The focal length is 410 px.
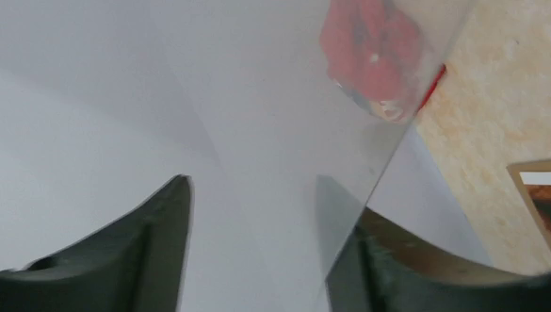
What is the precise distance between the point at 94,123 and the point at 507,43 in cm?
66.8

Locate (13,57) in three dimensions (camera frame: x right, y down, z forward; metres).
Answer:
(-0.516, -0.192, 0.763)

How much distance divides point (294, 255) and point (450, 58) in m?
0.401

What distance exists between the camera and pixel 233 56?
0.784 m

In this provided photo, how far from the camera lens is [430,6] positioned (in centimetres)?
53.4

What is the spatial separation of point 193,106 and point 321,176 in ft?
0.895

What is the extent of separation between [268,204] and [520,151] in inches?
15.55

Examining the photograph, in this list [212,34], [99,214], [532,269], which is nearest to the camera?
[532,269]

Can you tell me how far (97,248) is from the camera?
0.272 ft

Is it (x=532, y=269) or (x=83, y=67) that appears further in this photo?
(x=83, y=67)

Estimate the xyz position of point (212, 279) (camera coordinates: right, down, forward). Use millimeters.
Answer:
(-109, 211, 706)

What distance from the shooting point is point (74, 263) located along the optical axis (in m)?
0.072

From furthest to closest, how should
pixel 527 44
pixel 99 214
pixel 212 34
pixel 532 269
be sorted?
1. pixel 212 34
2. pixel 99 214
3. pixel 532 269
4. pixel 527 44

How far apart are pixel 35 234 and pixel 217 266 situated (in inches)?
12.98

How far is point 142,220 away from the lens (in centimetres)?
9.9

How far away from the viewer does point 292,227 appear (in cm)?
72.7

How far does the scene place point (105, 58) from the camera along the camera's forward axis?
0.772 metres

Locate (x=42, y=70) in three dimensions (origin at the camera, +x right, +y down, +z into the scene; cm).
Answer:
(-45.5, -16.7, 76.2)

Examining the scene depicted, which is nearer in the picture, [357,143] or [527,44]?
[527,44]

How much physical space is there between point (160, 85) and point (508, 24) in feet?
1.885

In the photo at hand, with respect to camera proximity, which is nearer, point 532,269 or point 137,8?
point 532,269

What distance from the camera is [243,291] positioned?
2.309 feet

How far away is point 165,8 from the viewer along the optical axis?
797 millimetres
